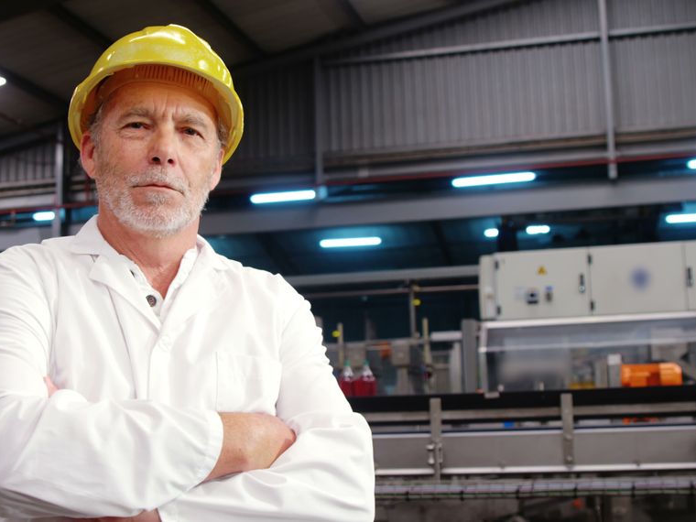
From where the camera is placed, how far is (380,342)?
7418 mm

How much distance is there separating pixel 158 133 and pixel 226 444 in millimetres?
483

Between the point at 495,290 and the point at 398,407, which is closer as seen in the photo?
the point at 398,407

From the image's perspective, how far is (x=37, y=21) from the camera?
24.8 ft

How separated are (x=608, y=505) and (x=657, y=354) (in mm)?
2863

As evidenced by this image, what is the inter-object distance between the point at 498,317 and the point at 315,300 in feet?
16.5

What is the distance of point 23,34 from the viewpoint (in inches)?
304

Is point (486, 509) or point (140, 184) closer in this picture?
point (140, 184)

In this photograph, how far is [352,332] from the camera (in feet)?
48.4

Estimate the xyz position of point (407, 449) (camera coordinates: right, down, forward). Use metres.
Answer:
(0.27, 0.84, 3.80)

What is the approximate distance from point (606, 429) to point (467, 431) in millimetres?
595

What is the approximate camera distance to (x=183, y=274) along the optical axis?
1291 mm

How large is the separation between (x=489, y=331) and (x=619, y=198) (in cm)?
288

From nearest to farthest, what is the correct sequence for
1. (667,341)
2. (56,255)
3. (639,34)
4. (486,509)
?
(56,255)
(486,509)
(667,341)
(639,34)

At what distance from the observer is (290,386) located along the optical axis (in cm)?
128

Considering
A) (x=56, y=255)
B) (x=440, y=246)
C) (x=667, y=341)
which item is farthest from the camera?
(x=440, y=246)

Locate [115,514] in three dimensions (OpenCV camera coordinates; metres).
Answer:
(-0.27, 0.29, 0.96)

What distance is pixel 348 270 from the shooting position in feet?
38.2

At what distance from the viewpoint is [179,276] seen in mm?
1281

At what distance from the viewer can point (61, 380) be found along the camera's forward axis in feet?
3.74

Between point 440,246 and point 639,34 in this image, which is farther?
point 440,246

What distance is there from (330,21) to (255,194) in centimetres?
215

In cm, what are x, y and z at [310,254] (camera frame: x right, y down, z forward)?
(-48, -9, 1096)
